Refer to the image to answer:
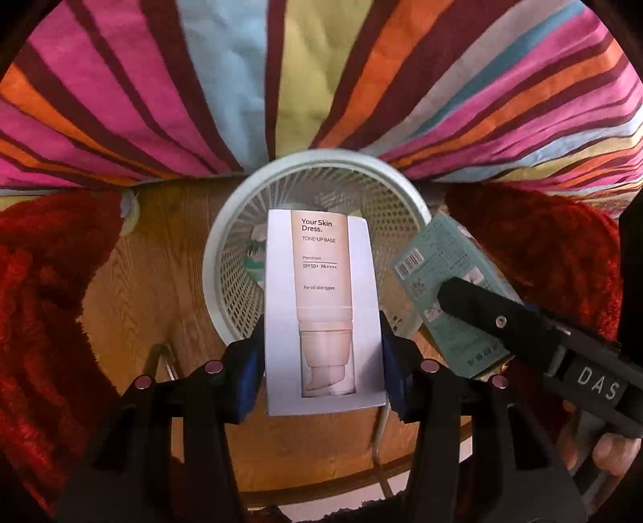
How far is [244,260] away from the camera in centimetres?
34.3

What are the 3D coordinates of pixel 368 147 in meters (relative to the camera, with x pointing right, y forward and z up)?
(0.040, 0.194, 0.098)

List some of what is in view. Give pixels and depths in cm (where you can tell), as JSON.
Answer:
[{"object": "teal box", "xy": [438, 278], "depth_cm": 12.0}, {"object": "wooden floor", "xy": [133, 290], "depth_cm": 38.4}, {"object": "white mesh waste basket", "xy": [219, 258]}]

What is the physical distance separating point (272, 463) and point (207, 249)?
707mm

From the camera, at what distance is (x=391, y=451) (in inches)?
26.06

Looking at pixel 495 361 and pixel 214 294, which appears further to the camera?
pixel 214 294

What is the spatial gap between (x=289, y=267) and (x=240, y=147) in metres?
0.124

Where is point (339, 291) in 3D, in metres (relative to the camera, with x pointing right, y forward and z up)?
(0.007, 0.096, -0.012)

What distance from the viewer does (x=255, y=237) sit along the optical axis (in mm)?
356

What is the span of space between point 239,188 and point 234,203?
1.4 cm

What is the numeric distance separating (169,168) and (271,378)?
0.674 ft

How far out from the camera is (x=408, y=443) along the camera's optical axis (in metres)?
0.677

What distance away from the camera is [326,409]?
0.252ft

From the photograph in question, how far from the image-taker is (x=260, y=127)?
0.137 m

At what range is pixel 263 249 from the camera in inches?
13.75

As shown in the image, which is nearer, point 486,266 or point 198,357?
point 486,266

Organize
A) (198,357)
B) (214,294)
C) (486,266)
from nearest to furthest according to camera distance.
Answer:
(486,266)
(214,294)
(198,357)

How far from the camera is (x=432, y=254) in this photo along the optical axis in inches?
4.90
